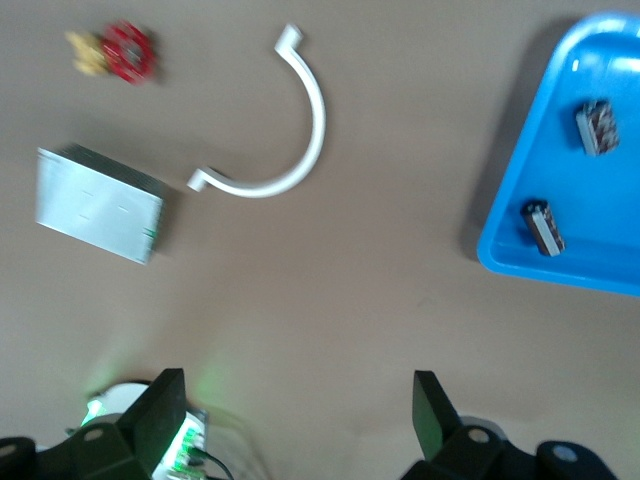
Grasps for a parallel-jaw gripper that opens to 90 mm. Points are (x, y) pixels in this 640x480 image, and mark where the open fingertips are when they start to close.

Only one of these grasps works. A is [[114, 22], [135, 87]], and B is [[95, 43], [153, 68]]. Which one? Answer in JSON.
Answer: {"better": "A", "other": "finger_hits_object"}

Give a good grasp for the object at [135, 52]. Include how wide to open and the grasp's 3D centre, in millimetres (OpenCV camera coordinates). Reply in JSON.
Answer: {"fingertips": [[114, 7], [131, 92]], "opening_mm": 75, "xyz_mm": [-198, -191, 381]}

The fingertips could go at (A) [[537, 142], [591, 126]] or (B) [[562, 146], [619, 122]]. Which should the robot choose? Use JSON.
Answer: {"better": "B", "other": "finger_hits_object"}

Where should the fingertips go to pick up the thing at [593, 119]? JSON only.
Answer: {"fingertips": [[562, 137], [614, 113]]}

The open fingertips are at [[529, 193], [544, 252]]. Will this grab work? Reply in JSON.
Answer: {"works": true}

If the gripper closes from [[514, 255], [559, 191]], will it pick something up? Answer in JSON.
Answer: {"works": false, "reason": "blocked"}

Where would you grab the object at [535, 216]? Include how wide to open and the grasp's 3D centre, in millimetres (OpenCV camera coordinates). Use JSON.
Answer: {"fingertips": [[516, 233], [559, 214]], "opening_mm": 48, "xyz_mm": [245, -23, 440]}

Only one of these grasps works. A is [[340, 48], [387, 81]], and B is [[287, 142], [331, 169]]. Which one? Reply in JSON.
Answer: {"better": "B", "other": "misses"}

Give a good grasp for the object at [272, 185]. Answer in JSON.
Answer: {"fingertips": [[293, 152], [318, 171]]}

